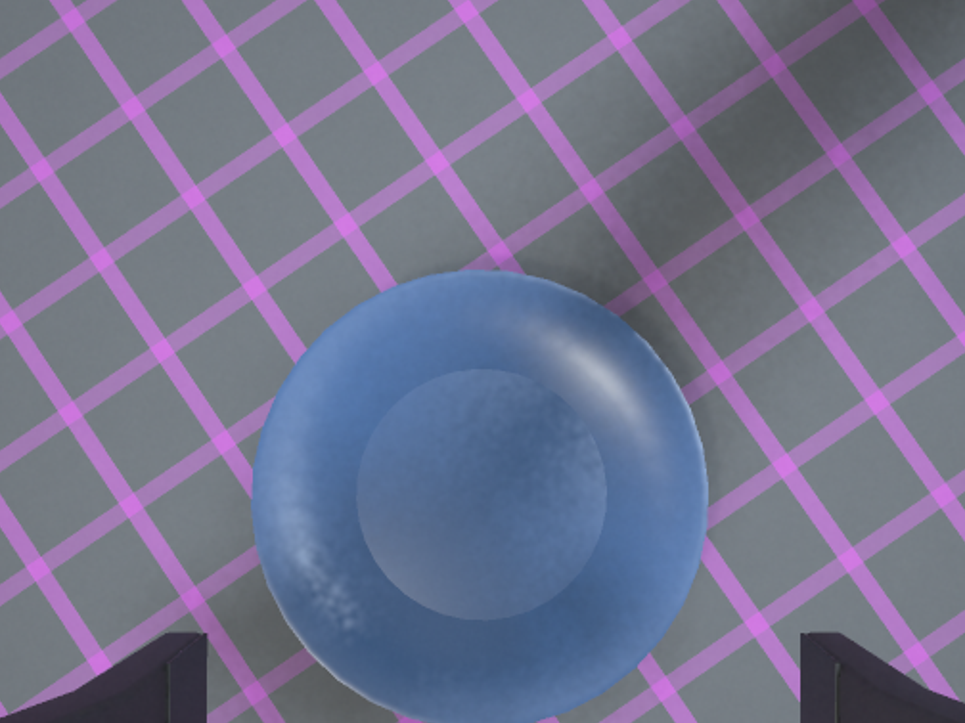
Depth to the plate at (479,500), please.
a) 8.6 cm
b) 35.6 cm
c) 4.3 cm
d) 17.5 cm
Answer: b
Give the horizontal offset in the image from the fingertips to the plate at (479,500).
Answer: Left: 1.2 cm.
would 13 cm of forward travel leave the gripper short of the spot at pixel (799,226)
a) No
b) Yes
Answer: b
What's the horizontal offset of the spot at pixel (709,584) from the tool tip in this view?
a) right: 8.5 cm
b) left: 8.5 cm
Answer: a
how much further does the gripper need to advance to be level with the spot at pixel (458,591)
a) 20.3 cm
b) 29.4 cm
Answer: a
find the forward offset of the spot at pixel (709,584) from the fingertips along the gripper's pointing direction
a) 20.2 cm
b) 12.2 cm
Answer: a
